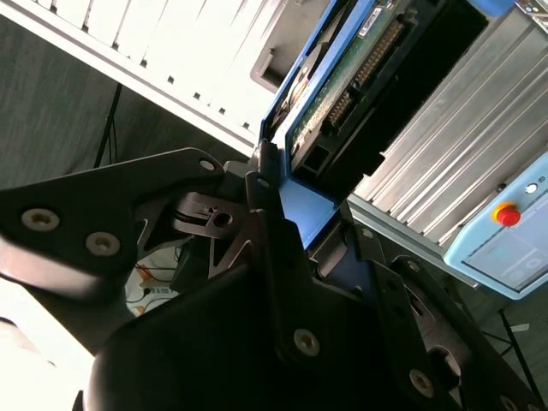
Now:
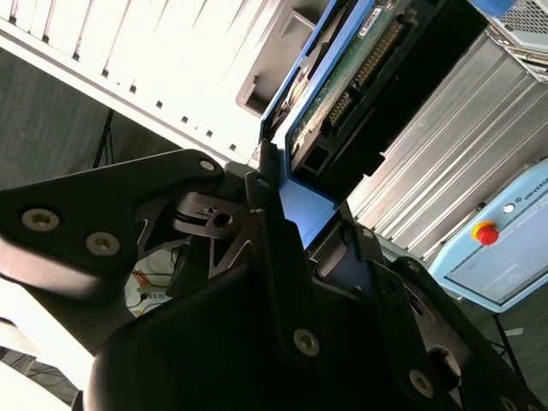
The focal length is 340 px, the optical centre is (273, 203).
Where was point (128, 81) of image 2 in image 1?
[138, 55]
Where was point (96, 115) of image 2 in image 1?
[99, 105]
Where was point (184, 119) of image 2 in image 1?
[196, 95]
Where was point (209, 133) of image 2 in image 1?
[222, 110]
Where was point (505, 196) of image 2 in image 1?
[527, 176]
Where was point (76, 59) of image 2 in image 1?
[85, 31]
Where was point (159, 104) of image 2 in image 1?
[171, 79]
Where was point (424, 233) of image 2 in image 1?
[441, 216]
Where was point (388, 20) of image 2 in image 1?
on the gripper
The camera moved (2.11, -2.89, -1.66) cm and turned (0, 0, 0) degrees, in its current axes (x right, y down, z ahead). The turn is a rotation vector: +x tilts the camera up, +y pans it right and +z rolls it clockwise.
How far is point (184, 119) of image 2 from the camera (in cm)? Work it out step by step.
Same point in image 1: (196, 95)
Lens distortion: small
Without the rotation = (196, 95) rotated by (0, 0, 0) degrees = (196, 95)
Shift in y = 95 - 119 = -24 px
Pixels from centre = 95 - 203 = -108 px
Depth = (focal length * move down - pixels from centre * move ahead) / shift = (340 * (-2.89) - (-108) * (-1.66)) / (-24) = (-982.6 - 179.28) / (-24) = -1161.88 / (-24) = 48.4 cm
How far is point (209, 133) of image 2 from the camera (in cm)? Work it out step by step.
Same point in image 1: (222, 110)
Lens distortion: small
Without the rotation = (222, 110) rotated by (0, 0, 0) degrees = (222, 110)
Shift in y = 110 - 133 = -23 px
Pixels from centre = 110 - 203 = -93 px
Depth = (focal length * move down - pixels from centre * move ahead) / shift = (340 * (-2.89) - (-93) * (-1.66)) / (-23) = (-982.6 - 154.38) / (-23) = -1136.98 / (-23) = 49.4 cm
